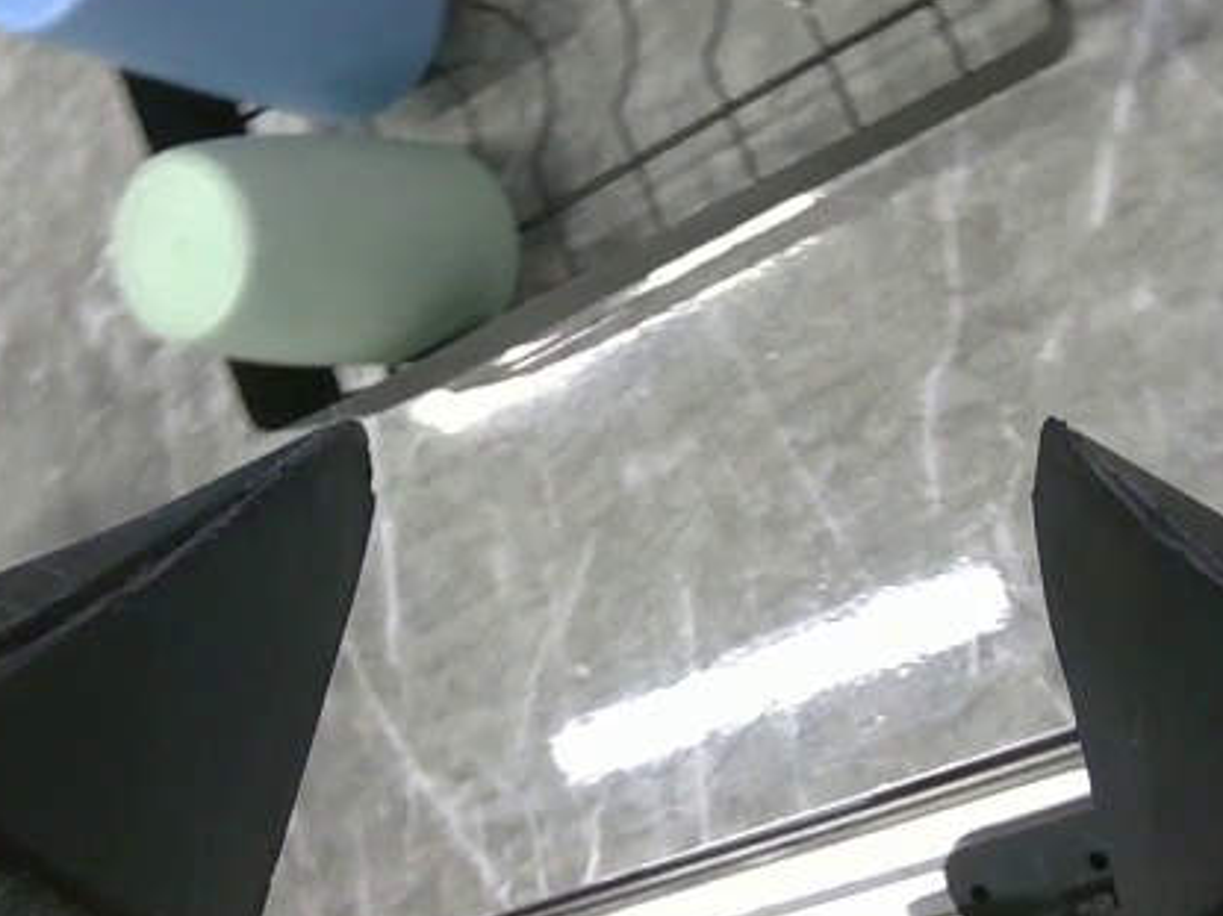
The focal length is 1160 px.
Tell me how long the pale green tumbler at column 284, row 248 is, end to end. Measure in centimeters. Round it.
12 centimeters
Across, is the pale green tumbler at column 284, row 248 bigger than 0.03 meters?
yes
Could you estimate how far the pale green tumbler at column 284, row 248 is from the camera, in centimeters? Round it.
31 centimeters
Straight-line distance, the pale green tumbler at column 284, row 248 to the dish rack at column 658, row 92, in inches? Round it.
5 inches
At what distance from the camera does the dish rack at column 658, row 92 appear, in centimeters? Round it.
39 centimeters
